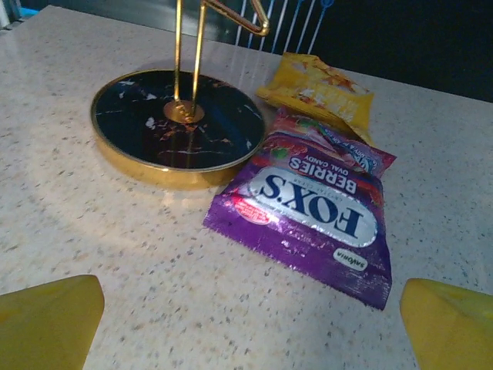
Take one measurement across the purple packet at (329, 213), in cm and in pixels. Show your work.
True span ≈ 11.6 cm
Endpoints: (241, 171), (385, 240)
Span in pixels = √((385 - 241)² + (240 - 171)²) = 160 px
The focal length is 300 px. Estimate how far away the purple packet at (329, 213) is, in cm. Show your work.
Distance from the camera = focal length × true span / span in pixels = 300 × 11.6 / 160 = 21.8 cm
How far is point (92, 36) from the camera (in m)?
0.376
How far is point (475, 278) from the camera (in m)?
0.238
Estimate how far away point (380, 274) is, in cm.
20.2
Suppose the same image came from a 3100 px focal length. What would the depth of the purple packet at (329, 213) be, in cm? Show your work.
Distance from the camera = focal length × true span / span in pixels = 3100 × 11.6 / 160 = 224.8 cm
